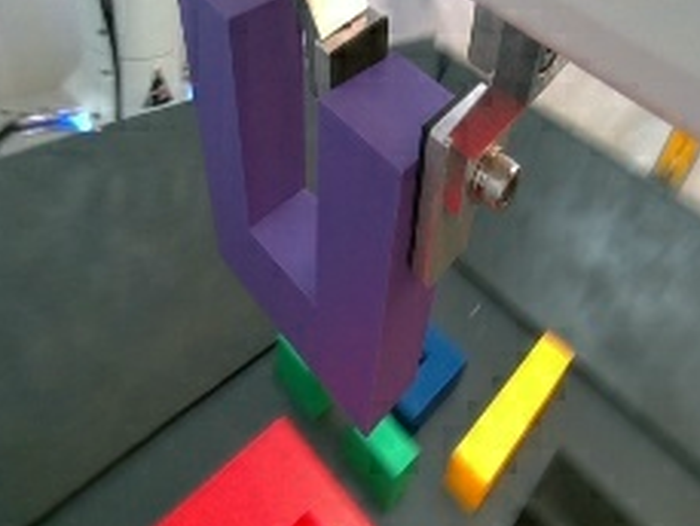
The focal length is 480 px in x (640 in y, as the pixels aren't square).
If only the right half of the picture were blacked out, would the yellow bar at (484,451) be mostly blacked out too? -> yes
If a printer prints this photo starting from its top edge, which of the blue block at (441,365) or the yellow bar gets printed first? -> the blue block
For a person standing where the camera is and facing the same way, which hand, right or left, is farther from the yellow bar? -> left
